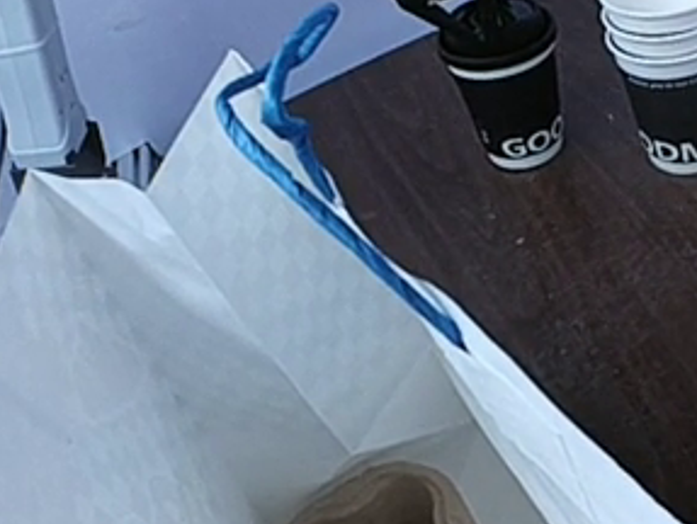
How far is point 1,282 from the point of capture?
273 mm

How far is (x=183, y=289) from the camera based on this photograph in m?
0.34

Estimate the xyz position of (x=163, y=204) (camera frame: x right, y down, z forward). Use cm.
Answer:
(-7.3, -2.3, 32.0)

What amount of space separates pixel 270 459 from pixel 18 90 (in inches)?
14.66

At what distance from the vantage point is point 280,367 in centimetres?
37.7

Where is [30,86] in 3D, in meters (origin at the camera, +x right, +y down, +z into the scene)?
(-0.249, -0.139, 0.606)

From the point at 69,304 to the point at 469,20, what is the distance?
1.223 feet

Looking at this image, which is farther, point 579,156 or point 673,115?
point 579,156

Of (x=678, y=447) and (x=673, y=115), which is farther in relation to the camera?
(x=673, y=115)

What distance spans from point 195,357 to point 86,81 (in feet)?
1.93

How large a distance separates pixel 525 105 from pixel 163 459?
15.30 inches

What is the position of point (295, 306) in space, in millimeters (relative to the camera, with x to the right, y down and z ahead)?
(-23, 19, 355)

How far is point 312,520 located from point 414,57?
55.0cm

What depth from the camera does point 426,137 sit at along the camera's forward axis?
0.72 metres

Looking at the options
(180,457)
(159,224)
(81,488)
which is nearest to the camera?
(81,488)

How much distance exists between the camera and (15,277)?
282 mm

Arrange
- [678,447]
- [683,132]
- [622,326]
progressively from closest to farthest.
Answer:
[678,447] → [622,326] → [683,132]

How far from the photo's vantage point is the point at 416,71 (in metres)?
0.81

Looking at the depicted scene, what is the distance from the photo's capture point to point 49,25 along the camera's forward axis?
0.59m

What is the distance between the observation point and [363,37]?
913 millimetres

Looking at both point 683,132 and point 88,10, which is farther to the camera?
point 88,10

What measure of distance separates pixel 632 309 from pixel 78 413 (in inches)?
13.89

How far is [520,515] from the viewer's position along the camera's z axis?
16.84 inches
